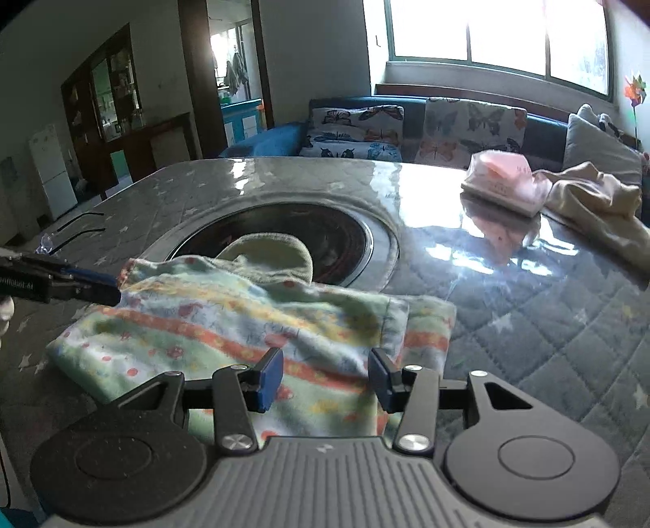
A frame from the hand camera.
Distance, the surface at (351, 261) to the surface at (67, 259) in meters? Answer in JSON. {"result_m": 0.47}
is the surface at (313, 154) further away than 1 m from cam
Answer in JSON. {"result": true}
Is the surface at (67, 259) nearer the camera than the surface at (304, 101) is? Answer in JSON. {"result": true}
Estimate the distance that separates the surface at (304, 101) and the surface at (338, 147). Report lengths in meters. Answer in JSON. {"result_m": 0.64}
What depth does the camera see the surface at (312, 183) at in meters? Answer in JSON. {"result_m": 0.47}
